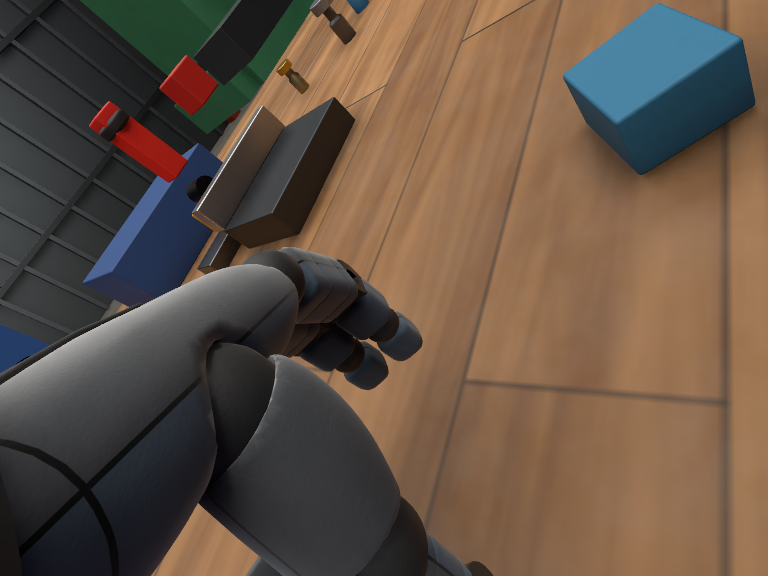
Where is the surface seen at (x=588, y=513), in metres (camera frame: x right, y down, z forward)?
(0.069, 0.076, 0.149)

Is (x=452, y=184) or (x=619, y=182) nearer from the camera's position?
(x=619, y=182)

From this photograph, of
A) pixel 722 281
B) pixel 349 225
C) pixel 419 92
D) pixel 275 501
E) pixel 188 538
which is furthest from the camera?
pixel 419 92

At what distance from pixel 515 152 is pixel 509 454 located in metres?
0.184

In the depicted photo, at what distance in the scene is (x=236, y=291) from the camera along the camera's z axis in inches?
3.46

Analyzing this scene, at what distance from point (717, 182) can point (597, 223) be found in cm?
4.7

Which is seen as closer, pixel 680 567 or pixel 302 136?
pixel 680 567

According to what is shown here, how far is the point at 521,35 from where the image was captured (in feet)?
1.148

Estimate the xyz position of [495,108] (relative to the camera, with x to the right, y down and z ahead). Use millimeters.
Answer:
(80, -129, 319)

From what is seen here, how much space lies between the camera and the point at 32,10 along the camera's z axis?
4843mm

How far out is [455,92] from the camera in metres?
0.372

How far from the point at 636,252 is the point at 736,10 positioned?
0.476ft

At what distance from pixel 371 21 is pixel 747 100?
61.7cm

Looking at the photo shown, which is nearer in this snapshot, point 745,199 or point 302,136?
point 745,199

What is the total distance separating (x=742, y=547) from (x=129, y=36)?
11.003 ft

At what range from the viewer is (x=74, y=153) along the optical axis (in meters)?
5.010

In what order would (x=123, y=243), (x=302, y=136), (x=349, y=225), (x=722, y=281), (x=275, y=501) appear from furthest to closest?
(x=123, y=243), (x=302, y=136), (x=349, y=225), (x=722, y=281), (x=275, y=501)

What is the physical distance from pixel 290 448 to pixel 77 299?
5.915 m

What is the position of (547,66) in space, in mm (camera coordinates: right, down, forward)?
(112, -152, 303)

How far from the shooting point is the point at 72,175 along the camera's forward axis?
4.979m

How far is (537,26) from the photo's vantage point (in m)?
0.341

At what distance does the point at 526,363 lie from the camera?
194 millimetres

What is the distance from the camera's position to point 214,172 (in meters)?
0.645
